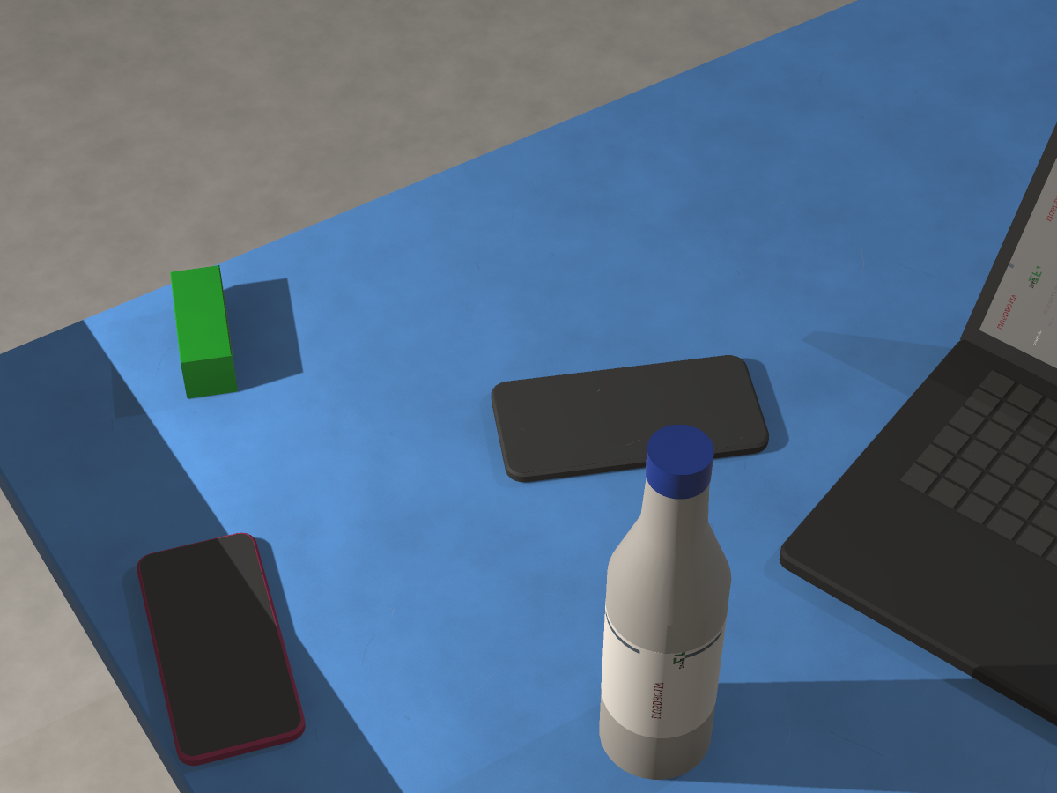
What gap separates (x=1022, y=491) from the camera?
1.157 m

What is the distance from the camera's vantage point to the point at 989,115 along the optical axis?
140.4cm

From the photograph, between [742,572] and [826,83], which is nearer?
[742,572]

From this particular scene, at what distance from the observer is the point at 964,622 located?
1.094 meters

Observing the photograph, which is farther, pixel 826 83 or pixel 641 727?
pixel 826 83

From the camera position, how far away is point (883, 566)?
112.0 centimetres

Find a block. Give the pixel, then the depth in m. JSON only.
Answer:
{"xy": [203, 332], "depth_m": 1.212}

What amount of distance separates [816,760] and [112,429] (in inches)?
18.41

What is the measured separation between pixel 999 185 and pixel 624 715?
1.764 ft

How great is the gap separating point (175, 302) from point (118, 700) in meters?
0.955

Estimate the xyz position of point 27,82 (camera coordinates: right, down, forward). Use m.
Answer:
(-0.700, -0.439, 2.769)

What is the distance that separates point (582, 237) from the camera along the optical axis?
4.327ft

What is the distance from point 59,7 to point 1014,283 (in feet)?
6.553

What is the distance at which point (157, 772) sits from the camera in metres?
2.022

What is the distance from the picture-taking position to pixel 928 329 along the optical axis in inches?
49.70

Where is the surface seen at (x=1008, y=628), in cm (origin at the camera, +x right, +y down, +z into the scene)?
(26.4, 12.8, 109.1)

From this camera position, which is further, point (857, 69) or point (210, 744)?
point (857, 69)

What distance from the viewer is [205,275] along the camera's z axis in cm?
124.6
